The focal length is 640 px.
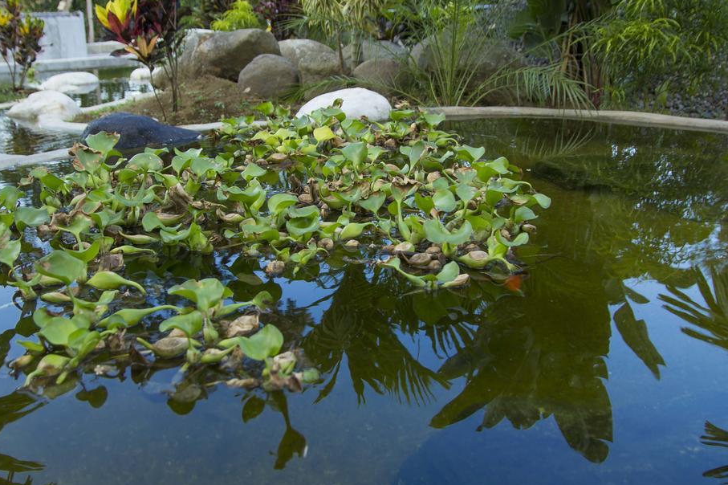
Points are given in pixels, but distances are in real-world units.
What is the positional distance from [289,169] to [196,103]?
3.46 meters

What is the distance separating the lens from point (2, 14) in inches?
343

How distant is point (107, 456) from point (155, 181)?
5.96 ft

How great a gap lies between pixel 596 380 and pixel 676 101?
6348 mm

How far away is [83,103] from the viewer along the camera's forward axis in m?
8.20

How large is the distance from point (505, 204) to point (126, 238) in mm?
1580

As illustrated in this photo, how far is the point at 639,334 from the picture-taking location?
5.82 ft

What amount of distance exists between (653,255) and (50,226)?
2.25 metres

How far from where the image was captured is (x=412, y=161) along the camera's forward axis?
2897 mm

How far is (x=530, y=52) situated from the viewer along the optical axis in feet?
21.9

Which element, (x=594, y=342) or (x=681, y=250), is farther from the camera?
(x=681, y=250)

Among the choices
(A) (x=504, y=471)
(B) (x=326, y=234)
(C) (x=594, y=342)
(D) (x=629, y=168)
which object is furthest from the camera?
(D) (x=629, y=168)

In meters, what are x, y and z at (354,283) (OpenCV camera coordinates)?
(-0.03, 0.14, 2.10)

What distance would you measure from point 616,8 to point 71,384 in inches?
236

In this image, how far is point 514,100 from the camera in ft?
21.8

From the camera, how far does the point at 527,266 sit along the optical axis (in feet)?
7.33

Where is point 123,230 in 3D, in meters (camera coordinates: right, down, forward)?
(-0.98, -0.05, 2.56)

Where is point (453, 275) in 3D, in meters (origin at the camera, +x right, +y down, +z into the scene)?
(0.27, 0.10, 1.98)

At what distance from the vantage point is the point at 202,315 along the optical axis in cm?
158

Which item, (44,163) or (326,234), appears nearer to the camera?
(326,234)

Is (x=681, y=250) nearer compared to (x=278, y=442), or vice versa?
(x=278, y=442)

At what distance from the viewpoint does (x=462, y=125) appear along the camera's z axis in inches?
201

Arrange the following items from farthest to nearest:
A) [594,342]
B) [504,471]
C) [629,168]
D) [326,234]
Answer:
[629,168], [326,234], [594,342], [504,471]
